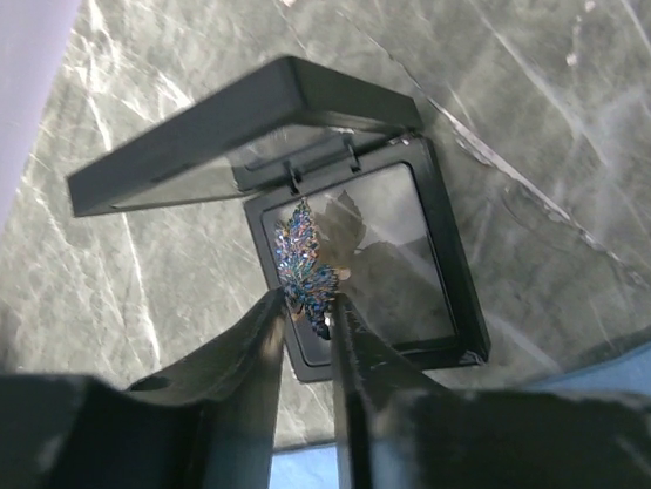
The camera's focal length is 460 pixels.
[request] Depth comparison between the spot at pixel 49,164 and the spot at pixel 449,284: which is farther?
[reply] the spot at pixel 49,164
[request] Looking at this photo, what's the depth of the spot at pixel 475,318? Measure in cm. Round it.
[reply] about 14 cm
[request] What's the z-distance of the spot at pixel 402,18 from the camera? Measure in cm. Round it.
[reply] about 14 cm
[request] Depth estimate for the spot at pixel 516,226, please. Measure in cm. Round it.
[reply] about 13 cm
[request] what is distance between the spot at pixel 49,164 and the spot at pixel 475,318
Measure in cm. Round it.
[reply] about 22 cm
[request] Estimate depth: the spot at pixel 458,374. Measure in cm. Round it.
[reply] about 15 cm
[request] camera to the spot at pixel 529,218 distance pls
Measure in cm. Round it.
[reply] about 13 cm
